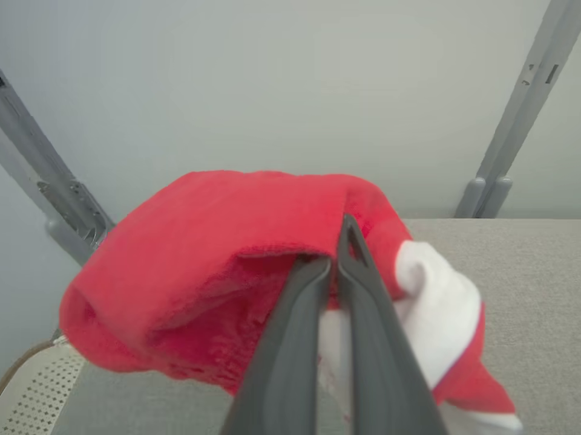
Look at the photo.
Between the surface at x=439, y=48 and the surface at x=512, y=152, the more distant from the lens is the surface at x=512, y=152.
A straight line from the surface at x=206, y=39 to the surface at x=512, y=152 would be 0.648 m long.
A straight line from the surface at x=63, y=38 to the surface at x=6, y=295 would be 0.472 m long.
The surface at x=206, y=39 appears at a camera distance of 0.499 m.
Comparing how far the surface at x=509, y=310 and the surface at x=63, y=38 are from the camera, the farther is the surface at x=63, y=38.
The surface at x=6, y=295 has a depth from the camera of 0.564 m.
